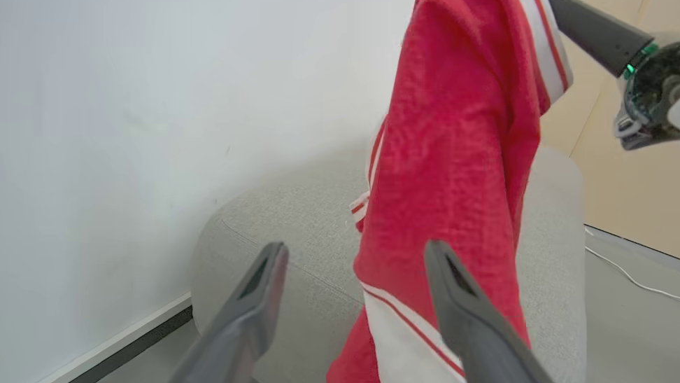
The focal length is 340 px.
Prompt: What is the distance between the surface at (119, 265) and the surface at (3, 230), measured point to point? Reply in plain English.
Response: My estimate is 16.9 centimetres.

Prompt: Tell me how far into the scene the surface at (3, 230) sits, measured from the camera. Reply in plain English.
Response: 39.8 centimetres.

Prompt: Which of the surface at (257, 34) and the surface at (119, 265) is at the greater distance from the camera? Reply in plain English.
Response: It's the surface at (257, 34).

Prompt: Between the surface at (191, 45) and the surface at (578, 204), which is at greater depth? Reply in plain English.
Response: the surface at (578, 204)

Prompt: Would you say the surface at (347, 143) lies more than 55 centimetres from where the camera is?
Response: Yes

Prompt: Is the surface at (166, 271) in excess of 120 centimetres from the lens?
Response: No

